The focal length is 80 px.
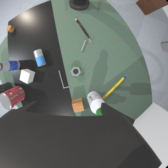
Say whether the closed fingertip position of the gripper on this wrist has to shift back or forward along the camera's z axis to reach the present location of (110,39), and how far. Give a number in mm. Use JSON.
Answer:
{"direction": "forward", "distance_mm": 158}

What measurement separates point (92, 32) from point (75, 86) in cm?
23.0

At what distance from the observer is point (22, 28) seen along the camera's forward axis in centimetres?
20.6

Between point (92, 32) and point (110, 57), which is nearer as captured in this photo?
point (92, 32)

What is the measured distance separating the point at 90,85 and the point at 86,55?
0.390ft

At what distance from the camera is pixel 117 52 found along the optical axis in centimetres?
28.8

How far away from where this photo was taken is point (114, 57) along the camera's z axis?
0.959ft

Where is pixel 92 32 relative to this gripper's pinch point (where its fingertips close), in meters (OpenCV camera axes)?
(0.062, -0.237, 0.144)

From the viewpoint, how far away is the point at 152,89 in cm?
128.9

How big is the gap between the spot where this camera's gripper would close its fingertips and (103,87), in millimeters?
230

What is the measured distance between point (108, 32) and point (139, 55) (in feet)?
0.62

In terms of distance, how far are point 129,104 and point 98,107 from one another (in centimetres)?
25.4

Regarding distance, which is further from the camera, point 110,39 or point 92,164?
point 110,39

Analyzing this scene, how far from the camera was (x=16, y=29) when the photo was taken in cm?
19.9

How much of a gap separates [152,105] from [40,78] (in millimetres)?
699

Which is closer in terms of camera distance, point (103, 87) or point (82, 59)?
point (82, 59)

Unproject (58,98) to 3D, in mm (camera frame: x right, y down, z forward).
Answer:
(-104, 60, 306)

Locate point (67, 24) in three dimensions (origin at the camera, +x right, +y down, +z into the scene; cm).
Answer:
(-5.6, -23.4, 23.8)

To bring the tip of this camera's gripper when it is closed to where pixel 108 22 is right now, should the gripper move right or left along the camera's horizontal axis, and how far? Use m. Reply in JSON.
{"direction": "right", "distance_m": 0.139}

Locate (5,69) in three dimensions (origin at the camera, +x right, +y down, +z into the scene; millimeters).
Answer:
(-275, -52, 166)

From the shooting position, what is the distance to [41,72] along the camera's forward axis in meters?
0.27

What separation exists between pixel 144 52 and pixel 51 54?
157.1cm

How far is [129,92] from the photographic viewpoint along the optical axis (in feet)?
1.12

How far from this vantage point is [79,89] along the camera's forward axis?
0.31m

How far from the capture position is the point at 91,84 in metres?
0.31
